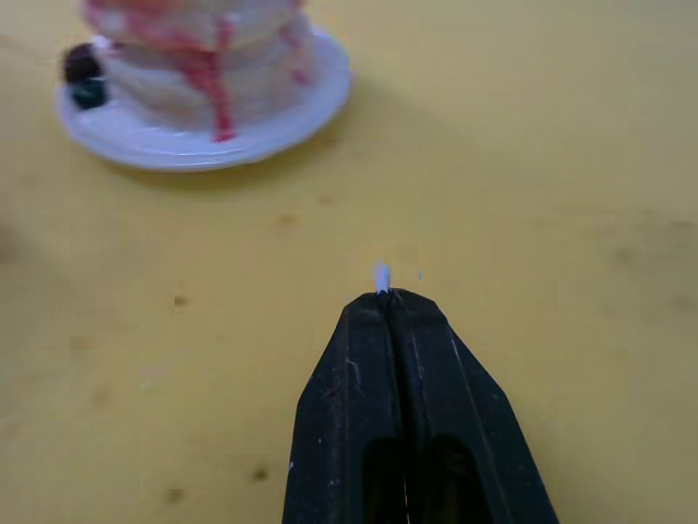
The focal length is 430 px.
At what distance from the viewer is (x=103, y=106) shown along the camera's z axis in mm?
166

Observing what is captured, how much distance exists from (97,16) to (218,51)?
0.144ft

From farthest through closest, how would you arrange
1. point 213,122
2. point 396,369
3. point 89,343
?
point 213,122 → point 89,343 → point 396,369

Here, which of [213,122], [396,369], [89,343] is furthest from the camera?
[213,122]

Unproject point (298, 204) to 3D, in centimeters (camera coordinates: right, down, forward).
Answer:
(-1.9, -2.2, 16.5)

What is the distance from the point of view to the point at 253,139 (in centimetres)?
15.5

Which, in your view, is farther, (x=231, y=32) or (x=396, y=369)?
(x=231, y=32)

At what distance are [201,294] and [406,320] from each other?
0.085 meters

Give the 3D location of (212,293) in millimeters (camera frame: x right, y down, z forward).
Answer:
(-44, 10, 139)

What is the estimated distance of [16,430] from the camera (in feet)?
0.370

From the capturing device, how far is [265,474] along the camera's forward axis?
10.4 centimetres

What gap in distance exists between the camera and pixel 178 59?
0.460ft

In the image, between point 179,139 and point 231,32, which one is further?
point 179,139

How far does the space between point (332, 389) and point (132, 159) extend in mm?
132

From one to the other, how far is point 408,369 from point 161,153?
13.4 cm

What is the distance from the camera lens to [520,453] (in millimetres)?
58

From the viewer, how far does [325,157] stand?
17.9 centimetres

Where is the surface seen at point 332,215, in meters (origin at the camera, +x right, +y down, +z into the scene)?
(-0.006, -0.017, 0.161)

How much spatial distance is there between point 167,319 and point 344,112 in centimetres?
11.8

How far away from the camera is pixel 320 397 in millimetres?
65

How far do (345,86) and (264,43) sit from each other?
0.043 m

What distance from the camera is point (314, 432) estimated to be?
6.0 centimetres

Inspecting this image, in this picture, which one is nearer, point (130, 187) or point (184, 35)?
point (184, 35)
